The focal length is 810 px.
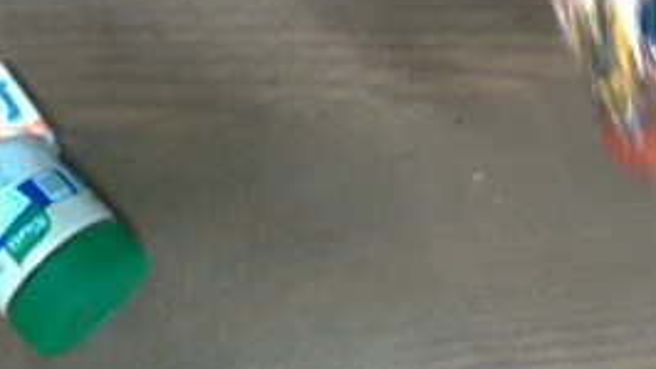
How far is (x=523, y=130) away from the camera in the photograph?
1.587ft

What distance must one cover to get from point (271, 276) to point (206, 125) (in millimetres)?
93

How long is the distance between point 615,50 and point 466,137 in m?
0.28

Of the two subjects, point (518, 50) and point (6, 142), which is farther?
point (518, 50)

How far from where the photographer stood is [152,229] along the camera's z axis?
16.56 inches

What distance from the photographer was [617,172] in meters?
0.48

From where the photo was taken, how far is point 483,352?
1.408 ft

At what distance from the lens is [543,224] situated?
463 millimetres

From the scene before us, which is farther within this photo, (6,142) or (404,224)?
(404,224)

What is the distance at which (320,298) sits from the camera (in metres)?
0.42

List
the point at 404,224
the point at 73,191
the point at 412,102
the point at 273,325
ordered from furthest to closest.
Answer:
the point at 412,102
the point at 404,224
the point at 273,325
the point at 73,191

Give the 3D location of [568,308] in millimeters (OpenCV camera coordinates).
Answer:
(130, 68, 447)

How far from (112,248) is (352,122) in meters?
0.17

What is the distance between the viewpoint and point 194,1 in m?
0.48

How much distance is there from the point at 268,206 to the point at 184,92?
0.270 feet

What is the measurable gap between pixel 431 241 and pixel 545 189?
0.08m

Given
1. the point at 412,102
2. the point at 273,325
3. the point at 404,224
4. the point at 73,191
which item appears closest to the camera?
the point at 73,191

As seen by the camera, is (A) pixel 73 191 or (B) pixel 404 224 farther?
(B) pixel 404 224

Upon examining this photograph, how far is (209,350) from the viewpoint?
1.323ft

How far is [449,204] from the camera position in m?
0.46

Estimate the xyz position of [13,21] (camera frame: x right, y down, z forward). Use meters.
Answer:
(-0.181, -0.094, 0.450)

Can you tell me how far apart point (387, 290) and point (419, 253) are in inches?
1.12

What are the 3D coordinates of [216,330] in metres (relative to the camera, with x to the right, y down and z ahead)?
(-0.057, 0.074, 0.408)
